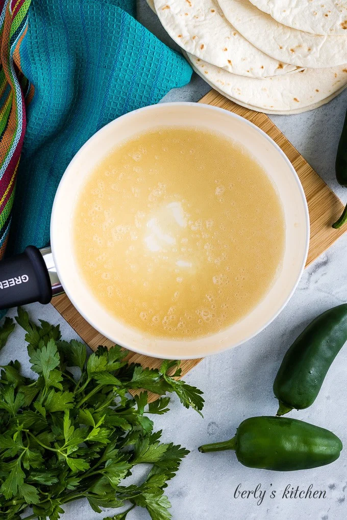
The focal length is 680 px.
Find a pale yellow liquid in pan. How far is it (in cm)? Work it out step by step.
Position in the image: (179, 233)
Opposite edges: (125, 322), (234, 143)
Apparent size = sqrt((234 - 125)^2 + (322 - 143)^2) = 210 px
Actual size: about 16.0 cm
Depth = focal length * actual size / apparent size = 680 * 16.0 / 210 = 51.8 cm
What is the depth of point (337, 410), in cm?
56.7
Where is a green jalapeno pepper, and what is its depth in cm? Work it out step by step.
Position in the image: (281, 444)
Opposite edges: (201, 446), (341, 447)
Apparent size = sqrt((341 - 201)^2 + (447 - 446)^2) = 140 px
Actual size: about 11.2 cm
Depth = focal length * actual size / apparent size = 680 * 11.2 / 140 = 54.4 cm
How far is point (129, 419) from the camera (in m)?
0.52
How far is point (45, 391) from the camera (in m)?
0.51
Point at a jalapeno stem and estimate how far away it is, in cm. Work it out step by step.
Position in the image: (219, 446)
Opposite edges: (198, 449), (236, 443)
Apparent size = sqrt((236 - 198)^2 + (449 - 443)^2) = 38 px
Actual size: about 3.0 cm
Depth = focal length * actual size / apparent size = 680 * 3.0 / 38 = 53.7 cm
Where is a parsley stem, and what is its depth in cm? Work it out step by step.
Position in the image: (43, 444)
Opposite edges: (27, 433), (63, 454)
Apparent size = sqrt((63 - 27)^2 + (454 - 433)^2) = 42 px
Actual size: about 3.0 cm
Depth = focal length * actual size / apparent size = 680 * 3.0 / 42 = 48.6 cm
